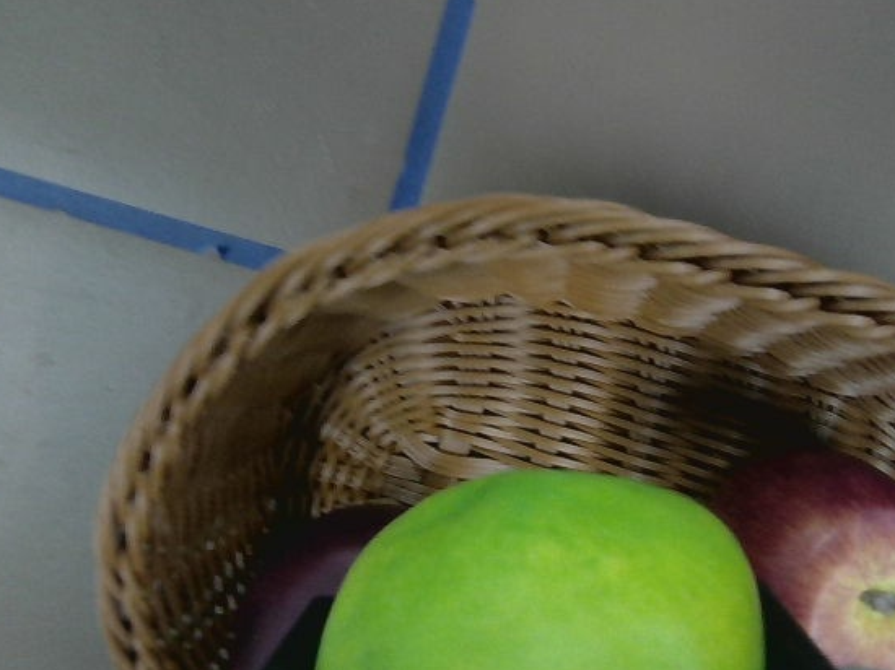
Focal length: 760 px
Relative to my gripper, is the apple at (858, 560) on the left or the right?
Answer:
right
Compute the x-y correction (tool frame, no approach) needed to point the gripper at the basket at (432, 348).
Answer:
left by 2.8 cm, then up by 4.4 cm
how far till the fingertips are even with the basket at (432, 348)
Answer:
10.7 cm
